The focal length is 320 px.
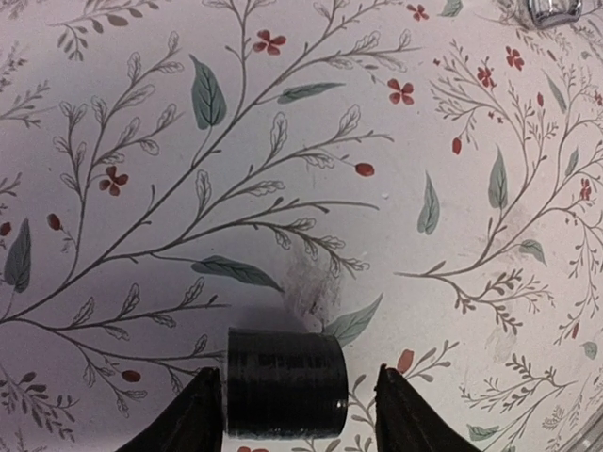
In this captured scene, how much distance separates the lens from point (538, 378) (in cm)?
13.9

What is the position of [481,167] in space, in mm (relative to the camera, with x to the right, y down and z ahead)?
(88, -26, 136)

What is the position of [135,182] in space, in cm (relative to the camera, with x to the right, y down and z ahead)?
(-6.4, -1.5, 11.4)

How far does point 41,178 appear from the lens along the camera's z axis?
107 millimetres

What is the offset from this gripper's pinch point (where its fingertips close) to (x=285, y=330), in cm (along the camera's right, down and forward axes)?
(-0.5, -1.0, 2.6)

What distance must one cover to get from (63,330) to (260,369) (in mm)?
91

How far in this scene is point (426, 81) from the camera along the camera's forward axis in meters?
0.134

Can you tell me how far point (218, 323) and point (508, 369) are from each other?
0.151 meters

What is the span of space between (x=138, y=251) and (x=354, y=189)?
0.089 m

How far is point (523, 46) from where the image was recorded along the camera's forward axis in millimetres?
148

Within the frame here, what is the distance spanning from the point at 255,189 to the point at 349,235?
1.59 inches

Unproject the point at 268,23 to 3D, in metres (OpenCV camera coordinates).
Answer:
(-0.014, -0.089, 0.125)

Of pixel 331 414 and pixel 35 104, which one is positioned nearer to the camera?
pixel 331 414

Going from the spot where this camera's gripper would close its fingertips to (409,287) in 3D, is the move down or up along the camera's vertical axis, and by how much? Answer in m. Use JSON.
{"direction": "up", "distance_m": 0.024}

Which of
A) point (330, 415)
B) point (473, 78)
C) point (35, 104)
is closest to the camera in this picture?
point (330, 415)

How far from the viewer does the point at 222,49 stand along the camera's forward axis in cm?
12.1

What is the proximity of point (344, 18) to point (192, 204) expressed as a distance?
4.31 inches

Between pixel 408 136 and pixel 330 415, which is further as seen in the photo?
pixel 408 136

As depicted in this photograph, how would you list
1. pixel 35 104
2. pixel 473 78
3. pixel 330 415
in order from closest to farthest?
pixel 330 415, pixel 35 104, pixel 473 78

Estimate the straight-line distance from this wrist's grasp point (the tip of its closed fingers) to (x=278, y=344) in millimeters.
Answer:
15

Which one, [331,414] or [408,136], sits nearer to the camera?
[331,414]

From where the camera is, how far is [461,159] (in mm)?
135

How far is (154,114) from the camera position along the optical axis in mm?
116

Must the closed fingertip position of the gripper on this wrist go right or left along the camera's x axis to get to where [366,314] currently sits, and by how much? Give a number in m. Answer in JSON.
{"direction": "right", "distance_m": 0.027}

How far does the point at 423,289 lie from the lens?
0.129 meters

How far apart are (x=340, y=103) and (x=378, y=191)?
4.0 cm

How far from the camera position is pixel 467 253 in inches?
5.24
